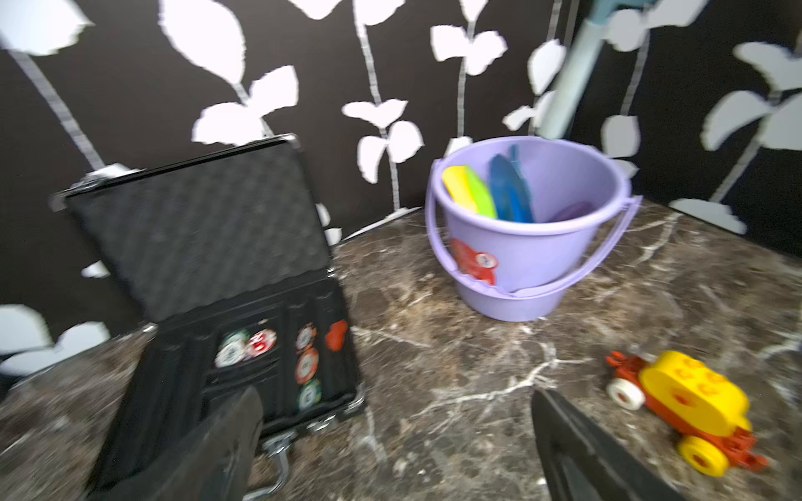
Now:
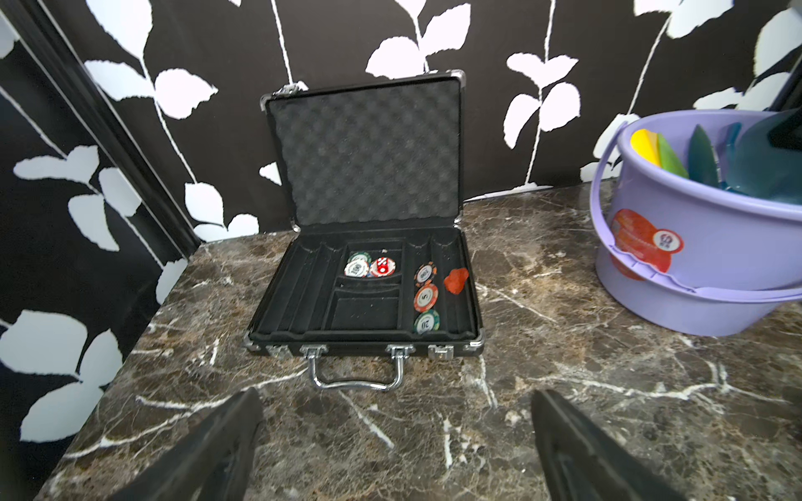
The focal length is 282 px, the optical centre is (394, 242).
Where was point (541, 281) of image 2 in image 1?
[415, 308]
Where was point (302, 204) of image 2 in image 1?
[150, 299]
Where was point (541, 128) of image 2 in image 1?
[394, 161]
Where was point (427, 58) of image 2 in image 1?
[264, 118]
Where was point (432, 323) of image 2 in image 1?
[313, 395]
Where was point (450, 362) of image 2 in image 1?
[338, 429]
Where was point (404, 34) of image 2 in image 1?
[227, 100]
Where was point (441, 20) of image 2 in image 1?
[264, 83]
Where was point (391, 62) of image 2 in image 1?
[222, 127]
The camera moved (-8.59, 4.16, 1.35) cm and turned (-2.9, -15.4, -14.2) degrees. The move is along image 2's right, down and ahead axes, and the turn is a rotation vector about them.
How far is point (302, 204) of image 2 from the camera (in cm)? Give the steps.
Match in image 1: (150, 299)
Lens distortion: small
Without the rotation = (150, 299) rotated by (2.9, 15.4, 14.2) degrees = (256, 233)
Disparity in x = 256 - 302 = -46 px
Pixels from centre = 256 - 394 = -138 px
Depth = (focal length * move right - pixels from centre * move ahead) / disparity = (282 * (-8.59) - (-138) * 1.35) / (-46) = (-2422.38 - (-186.3)) / (-46) = -2236.08 / (-46) = 48.6 cm
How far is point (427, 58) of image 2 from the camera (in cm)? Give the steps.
Match in image 1: (264, 118)
Lens distortion: small, but non-square pixels can throw off triangulation
Depth by eye ≈ 45.3 cm
